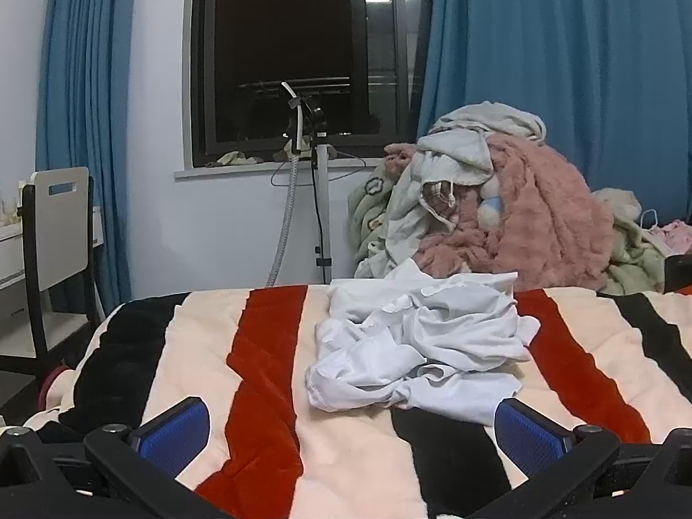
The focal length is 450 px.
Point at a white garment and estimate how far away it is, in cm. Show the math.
Pixel: (432, 347)
Edge pixels: (316, 331), (526, 349)
Size in pixels = sqrt((526 - 316)^2 + (349 - 331)^2) = 211 px
Real size ≈ 25.6 cm
Depth = focal length * real size / size in pixels = 450 * 25.6 / 211 = 54.6 cm
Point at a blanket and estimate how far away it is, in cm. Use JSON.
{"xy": [614, 363], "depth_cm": 52.7}
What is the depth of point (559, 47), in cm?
150.3
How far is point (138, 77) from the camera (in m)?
1.60
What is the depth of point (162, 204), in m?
1.75
